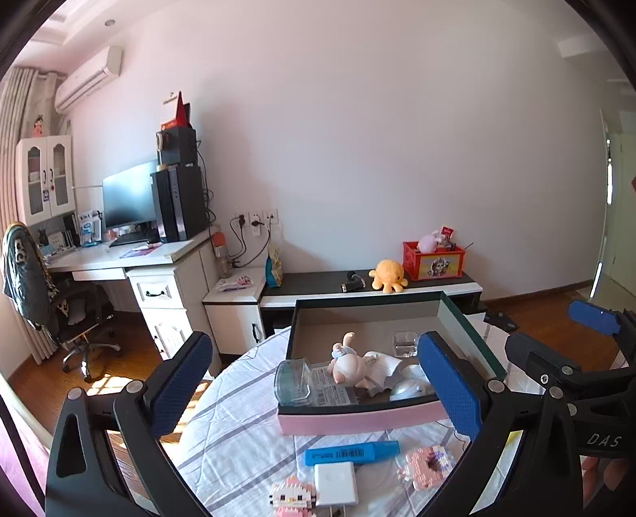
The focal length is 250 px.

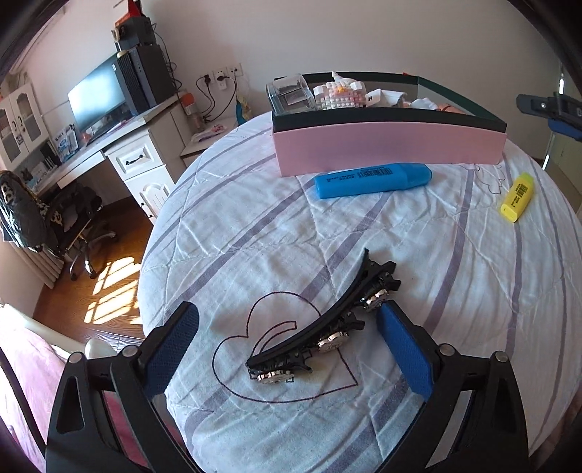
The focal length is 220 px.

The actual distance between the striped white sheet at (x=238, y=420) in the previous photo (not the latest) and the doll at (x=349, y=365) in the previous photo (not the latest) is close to 16.1 cm.
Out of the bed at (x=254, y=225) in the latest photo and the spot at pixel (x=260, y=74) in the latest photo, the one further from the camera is the spot at pixel (x=260, y=74) in the latest photo.
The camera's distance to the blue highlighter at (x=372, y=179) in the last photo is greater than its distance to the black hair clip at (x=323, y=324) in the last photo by 6.3 cm.
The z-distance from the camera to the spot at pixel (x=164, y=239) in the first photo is 109.3 cm.
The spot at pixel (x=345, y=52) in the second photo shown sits 94.4 cm from the camera.
